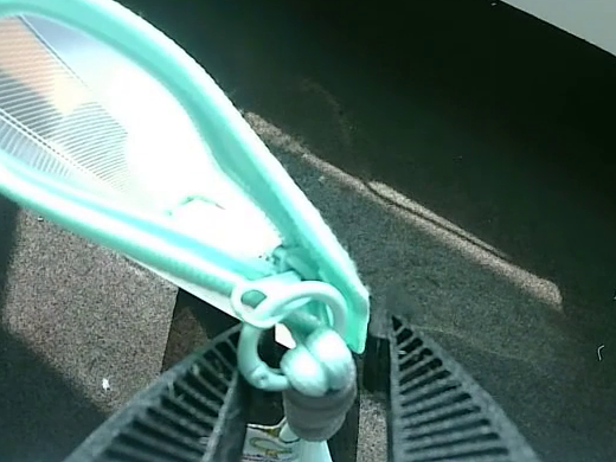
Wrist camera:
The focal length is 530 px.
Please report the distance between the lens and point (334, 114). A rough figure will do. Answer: about 0.35 m
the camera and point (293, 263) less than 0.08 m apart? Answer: no
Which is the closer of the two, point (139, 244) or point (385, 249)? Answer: point (139, 244)
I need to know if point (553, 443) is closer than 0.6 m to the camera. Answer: yes
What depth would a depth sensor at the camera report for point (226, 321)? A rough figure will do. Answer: about 0.30 m
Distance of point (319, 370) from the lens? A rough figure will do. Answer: about 0.11 m
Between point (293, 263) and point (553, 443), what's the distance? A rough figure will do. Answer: about 0.23 m
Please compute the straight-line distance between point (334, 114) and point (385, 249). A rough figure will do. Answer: about 0.10 m
